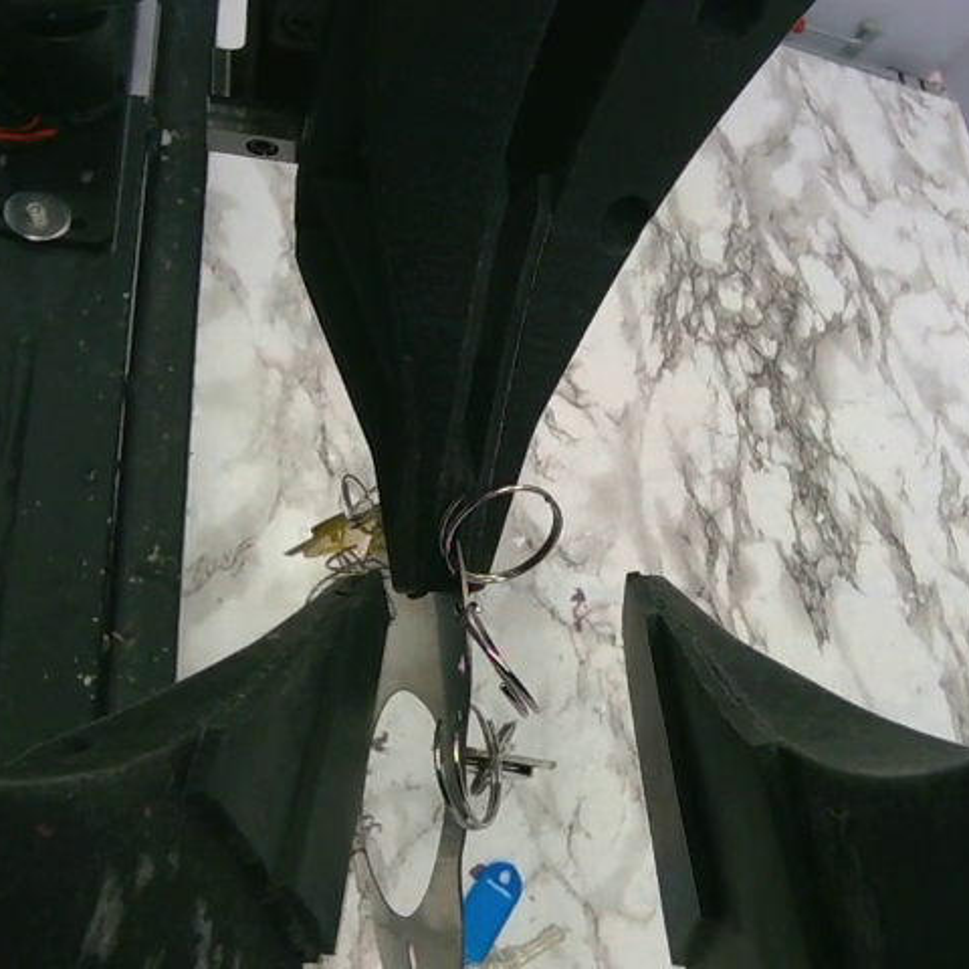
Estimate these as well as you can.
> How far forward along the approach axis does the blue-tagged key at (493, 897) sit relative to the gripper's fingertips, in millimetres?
13 mm
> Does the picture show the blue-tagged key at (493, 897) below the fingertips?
yes
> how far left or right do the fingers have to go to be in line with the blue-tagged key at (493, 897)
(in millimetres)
13 mm to the left
